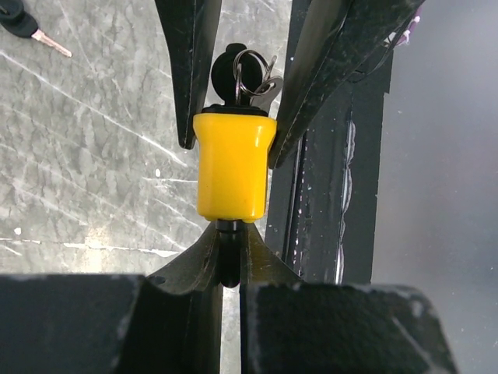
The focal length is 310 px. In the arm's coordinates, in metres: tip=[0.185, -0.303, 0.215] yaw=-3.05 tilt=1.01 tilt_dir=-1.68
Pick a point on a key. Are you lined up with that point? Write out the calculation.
Key: at (16, 21)
Going straight down, the gripper lands at: (189, 220)
Offset right in the picture ~ -0.171 m
Offset up in the picture ~ 0.186 m
Picture right, in the arm's axes = (cos(yaw), sin(yaw)) = (cos(-3.05), sin(-3.05)) = (-0.996, -0.091)
Picture up, in the arm's axes = (-sin(yaw), cos(yaw)) = (0.091, -0.996)
Move = offset right * picture right + offset up * picture up = -0.171 * (-0.996, -0.091) + 0.186 * (0.091, -0.996) = (0.187, -0.170) m
Target = tip + move = (0.185, -0.303) + (0.187, -0.170) = (0.372, -0.473) m
Length of the move = sqrt(0.187**2 + (-0.170)**2) = 0.253 m
Lined up (within 0.02 m)? 0.253 >= 0.02, so no
